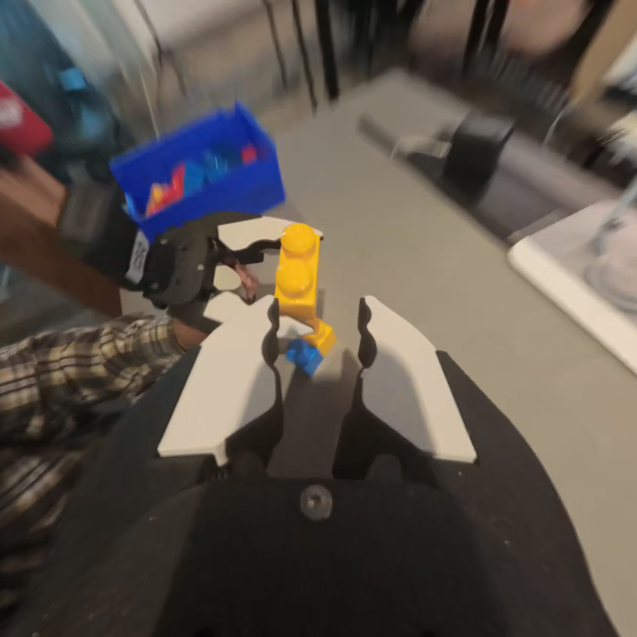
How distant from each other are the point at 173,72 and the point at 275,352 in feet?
13.925

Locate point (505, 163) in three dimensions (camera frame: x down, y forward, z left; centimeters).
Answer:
(-25.5, 43.9, -30.7)

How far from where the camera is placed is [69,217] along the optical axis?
149 mm

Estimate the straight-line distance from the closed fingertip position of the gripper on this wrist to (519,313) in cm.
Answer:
31.2

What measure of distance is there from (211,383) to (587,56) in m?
0.416

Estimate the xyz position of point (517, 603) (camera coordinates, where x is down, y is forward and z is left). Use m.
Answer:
(0.041, 0.039, -0.029)

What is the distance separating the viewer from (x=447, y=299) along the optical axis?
14.13 inches

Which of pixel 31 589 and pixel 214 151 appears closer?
pixel 31 589

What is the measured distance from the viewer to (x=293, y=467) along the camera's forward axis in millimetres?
310

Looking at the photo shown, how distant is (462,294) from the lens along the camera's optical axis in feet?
1.173

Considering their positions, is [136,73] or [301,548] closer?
[301,548]

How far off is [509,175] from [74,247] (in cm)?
55.4

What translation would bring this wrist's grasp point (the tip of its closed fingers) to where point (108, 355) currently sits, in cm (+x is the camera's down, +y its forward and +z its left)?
(5.7, 20.5, 27.3)

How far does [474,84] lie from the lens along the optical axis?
174.1 centimetres

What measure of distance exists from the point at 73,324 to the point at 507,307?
2.053m

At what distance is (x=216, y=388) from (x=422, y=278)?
14.14 inches

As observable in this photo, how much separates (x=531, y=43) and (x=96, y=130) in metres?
2.921

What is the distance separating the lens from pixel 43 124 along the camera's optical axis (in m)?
0.543

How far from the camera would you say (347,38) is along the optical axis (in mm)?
2409

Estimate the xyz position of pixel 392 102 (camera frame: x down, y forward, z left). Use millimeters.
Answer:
(-467, 578, -160)

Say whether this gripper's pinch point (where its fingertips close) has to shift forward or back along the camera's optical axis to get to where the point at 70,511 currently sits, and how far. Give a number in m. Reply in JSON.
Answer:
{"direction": "back", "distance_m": 0.093}

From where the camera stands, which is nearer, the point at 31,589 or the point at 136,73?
the point at 31,589

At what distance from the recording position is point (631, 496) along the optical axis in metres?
0.242

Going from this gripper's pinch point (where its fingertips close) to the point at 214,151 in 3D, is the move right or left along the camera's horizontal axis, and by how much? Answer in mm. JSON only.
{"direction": "left", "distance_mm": 210}

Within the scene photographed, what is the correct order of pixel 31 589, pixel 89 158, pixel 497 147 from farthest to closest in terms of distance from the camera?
pixel 89 158 > pixel 497 147 > pixel 31 589

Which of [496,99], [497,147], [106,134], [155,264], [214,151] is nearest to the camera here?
[155,264]

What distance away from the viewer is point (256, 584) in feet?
0.132
